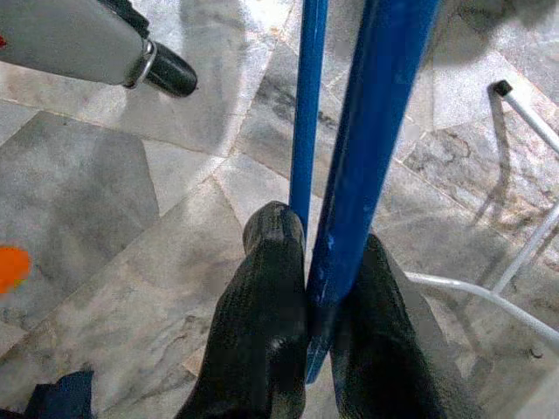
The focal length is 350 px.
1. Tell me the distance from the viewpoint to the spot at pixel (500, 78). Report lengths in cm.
The spot at pixel (500, 78) sits about 76.3 cm away.
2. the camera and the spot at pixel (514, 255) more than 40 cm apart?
Yes
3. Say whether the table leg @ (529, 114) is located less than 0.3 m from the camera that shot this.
No
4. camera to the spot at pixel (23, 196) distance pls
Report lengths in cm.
Maybe 71.0 cm.
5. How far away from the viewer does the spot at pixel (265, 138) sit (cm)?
Looks like 72.1 cm.
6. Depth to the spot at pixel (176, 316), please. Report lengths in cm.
I'd estimate 83.6 cm.
